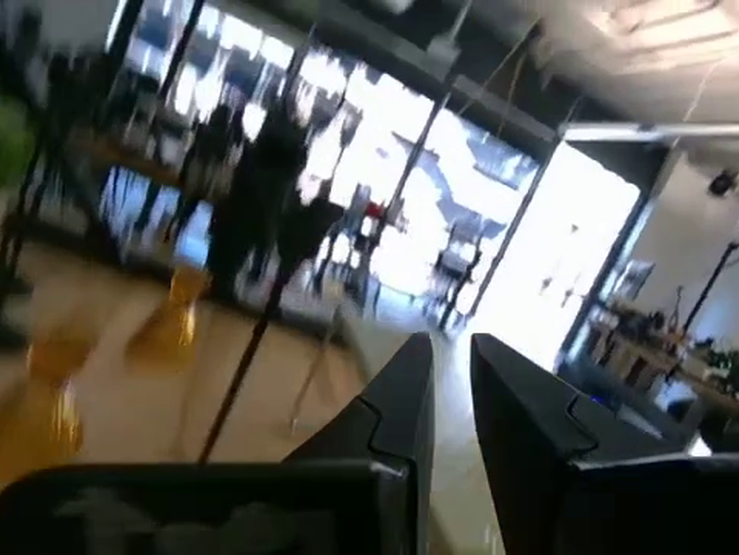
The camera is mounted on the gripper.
Question: How far apart are the spot at (524, 236) and the spot at (639, 512) in real space, point to point? Answer in m. Roughly is fine. Just the number.
Answer: 4.5

Question: How far apart are the spot at (713, 128) and the spot at (30, 412) in real space, point to point? Answer in m. Roughly is fine. Just the number.
Answer: 4.0

Question: How far apart are the spot at (570, 319) and the spot at (705, 31) in real space, point to point? Answer in m. Roughly is fine. Just the number.
Answer: 2.4

Question: Which is farther out, the spot at (705, 31) or the spot at (524, 236)?
Answer: spot at (524, 236)

Question: Is the spot at (19, 261) further away from the camera than the spot at (570, 319)? Write 1 for yes and 0 for no.
Answer: 0

Question: What distance separates the spot at (713, 128) from the camera? Answer in m. Roughly is fine. Just the number.
Answer: 3.2

Question: Check which of the spot at (639, 512) and the spot at (30, 412) is farther from the camera.
Answer: spot at (30, 412)

